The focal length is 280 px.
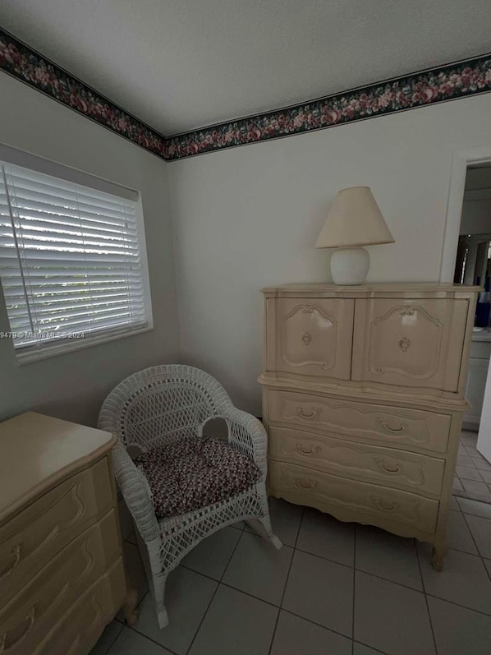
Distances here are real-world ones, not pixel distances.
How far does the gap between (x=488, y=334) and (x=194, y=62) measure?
2.76 metres

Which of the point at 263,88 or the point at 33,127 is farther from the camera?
the point at 263,88

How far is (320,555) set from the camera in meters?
1.43

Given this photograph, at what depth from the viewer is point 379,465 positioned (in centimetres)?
140

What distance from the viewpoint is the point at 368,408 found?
54.0 inches

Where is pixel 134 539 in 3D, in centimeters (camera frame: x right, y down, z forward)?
(-62, 119, 155)

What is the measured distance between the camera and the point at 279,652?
41.7 inches

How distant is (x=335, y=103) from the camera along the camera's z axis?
1.60m

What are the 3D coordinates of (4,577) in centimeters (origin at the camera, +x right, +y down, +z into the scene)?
(-63, 65, 71)

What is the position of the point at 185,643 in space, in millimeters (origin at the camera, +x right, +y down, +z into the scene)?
(-236, 1250, 1085)

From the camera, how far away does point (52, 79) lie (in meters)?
1.27

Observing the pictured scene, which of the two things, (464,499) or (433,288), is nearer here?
(433,288)

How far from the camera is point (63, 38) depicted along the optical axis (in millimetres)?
1141

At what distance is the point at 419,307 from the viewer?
1.25 metres

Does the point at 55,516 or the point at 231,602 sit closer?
the point at 55,516

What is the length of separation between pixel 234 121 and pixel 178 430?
6.29ft

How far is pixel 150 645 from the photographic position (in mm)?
1075

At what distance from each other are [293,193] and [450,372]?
128 centimetres

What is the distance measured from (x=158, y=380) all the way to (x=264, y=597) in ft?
3.80

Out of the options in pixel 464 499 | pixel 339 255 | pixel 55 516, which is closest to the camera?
pixel 55 516

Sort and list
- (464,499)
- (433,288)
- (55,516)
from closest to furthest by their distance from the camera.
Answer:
(55,516)
(433,288)
(464,499)

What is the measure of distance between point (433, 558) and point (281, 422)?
3.10 feet

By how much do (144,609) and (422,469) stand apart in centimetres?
140
